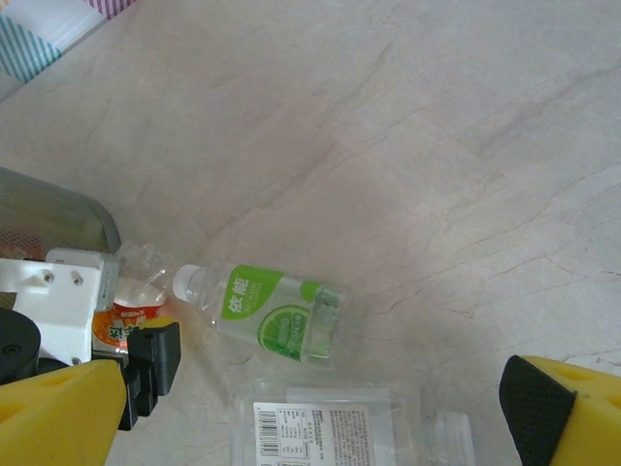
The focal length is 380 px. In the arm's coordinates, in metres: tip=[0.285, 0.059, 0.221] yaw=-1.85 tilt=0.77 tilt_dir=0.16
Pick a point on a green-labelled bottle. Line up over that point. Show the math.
Green-labelled bottle: at (267, 313)
Going straight down, the gripper lands at: (421, 338)
Error right in the picture ≈ -0.098 m
Error up in the picture ≈ 0.020 m
Picture right, in the arm's axes = (cos(yaw), sin(yaw)) = (cos(-1.85), sin(-1.85)) = (-0.276, -0.961)
Picture up, in the arm's axes = (-sin(yaw), cos(yaw)) = (0.961, -0.276)
Move = error right × picture right + error up × picture up = -0.098 × (-0.276, -0.961) + 0.020 × (0.961, -0.276) = (0.046, 0.089) m
Target = tip + move = (0.285, 0.059) + (0.046, 0.089) = (0.331, 0.148) m
Length of the move = √(0.046² + 0.089²) = 0.100 m
Lined up before the move (within 0.02 m)? 0.100 ≥ 0.02, so no
